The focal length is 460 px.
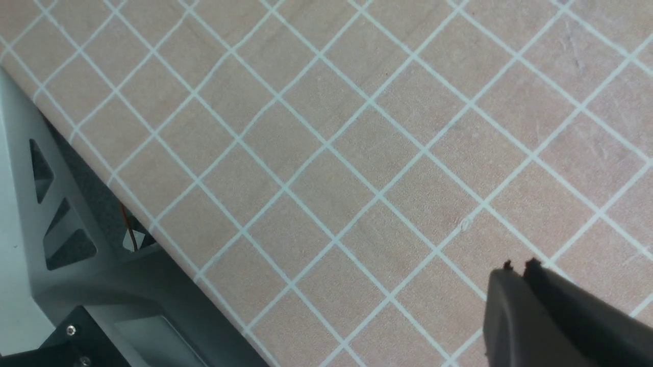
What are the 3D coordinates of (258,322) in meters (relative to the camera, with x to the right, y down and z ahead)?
(-0.049, 0.083, 0.295)

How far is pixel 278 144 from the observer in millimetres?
308

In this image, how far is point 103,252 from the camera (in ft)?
1.763

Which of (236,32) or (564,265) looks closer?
(564,265)

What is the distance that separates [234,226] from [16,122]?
0.808 ft

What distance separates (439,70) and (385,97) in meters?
0.038

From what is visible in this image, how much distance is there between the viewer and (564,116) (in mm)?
275

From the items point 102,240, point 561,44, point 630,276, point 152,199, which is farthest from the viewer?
point 102,240

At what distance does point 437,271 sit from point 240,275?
126 mm

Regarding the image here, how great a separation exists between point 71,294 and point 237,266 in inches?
11.20

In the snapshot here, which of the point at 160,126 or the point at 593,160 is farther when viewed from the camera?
the point at 160,126

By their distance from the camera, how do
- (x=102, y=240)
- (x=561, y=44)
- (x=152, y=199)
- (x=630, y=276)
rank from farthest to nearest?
(x=102, y=240) → (x=152, y=199) → (x=561, y=44) → (x=630, y=276)

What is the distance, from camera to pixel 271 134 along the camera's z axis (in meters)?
0.310

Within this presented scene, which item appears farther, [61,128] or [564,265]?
[61,128]

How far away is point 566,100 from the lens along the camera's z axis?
27.6 cm

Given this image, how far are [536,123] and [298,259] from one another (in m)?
0.168

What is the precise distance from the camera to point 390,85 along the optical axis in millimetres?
299

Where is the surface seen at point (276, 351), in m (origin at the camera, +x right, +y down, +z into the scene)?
(-0.037, 0.100, 0.290)

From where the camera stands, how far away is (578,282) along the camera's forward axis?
0.856 ft

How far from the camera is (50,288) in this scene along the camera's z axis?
1.544 feet

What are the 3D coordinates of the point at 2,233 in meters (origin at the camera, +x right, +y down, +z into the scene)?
(-0.308, 0.038, 0.428)

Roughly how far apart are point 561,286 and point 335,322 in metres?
0.203

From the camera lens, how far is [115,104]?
340mm
